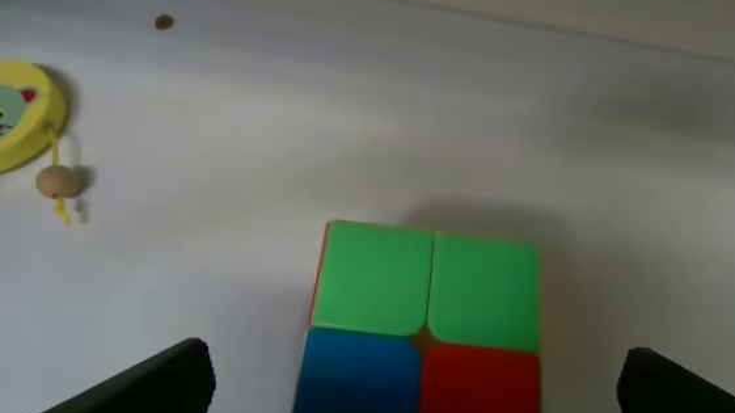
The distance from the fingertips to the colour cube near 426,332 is 8 millimetres.
